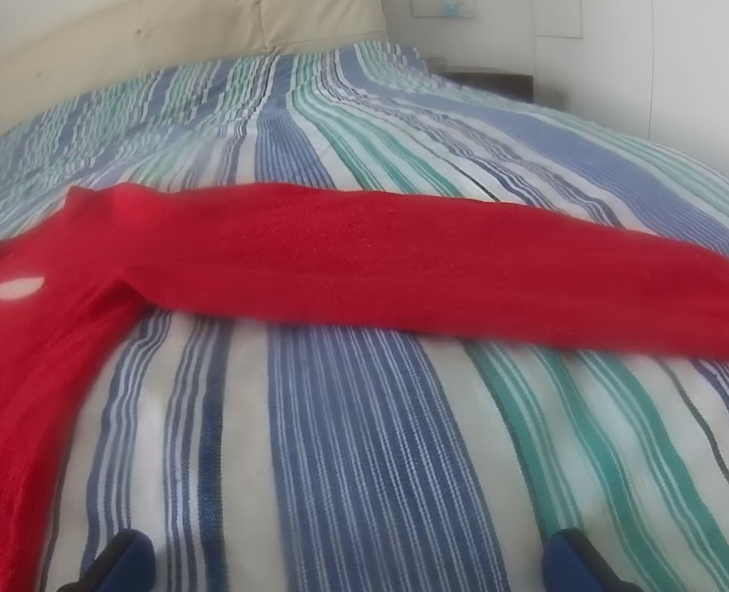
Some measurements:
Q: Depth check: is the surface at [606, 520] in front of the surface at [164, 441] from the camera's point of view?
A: yes
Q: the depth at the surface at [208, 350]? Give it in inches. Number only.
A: 6.3
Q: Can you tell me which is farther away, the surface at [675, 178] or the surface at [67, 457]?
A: surface at [675, 178]
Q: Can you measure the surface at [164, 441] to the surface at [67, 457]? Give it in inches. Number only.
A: 1.4
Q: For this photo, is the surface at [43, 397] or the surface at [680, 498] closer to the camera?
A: surface at [680, 498]
